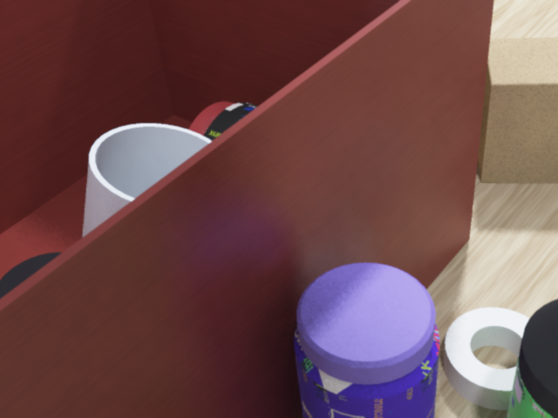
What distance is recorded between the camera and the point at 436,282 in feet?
1.652

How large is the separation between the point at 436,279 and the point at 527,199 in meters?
0.108

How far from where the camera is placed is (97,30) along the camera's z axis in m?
0.579

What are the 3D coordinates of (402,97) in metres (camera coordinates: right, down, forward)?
(0.061, -0.055, 0.368)

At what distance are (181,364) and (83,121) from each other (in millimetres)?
348

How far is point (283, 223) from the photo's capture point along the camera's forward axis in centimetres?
32.5

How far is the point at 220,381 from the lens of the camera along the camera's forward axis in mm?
332

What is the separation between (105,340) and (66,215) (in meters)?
0.348

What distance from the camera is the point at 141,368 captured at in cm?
28.3

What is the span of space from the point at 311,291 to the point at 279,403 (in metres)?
0.083

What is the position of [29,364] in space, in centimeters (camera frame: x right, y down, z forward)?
(-7.9, 4.9, 23.5)

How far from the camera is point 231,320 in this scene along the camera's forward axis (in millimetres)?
320

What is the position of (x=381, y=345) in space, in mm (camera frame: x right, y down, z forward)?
(43, 57, 311)

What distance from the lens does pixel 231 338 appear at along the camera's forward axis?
32.6 cm

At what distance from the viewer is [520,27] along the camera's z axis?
0.747m

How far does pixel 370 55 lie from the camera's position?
12.99 inches
